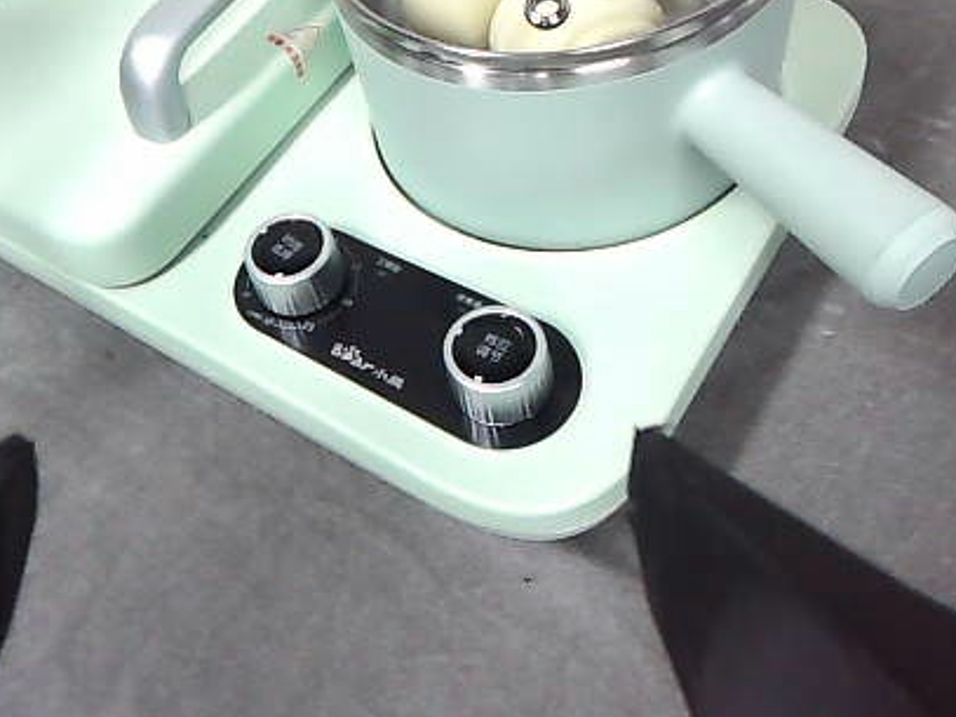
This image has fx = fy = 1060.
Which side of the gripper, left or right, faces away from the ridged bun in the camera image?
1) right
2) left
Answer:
2)
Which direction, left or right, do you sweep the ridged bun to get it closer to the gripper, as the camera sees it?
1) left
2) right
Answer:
1)
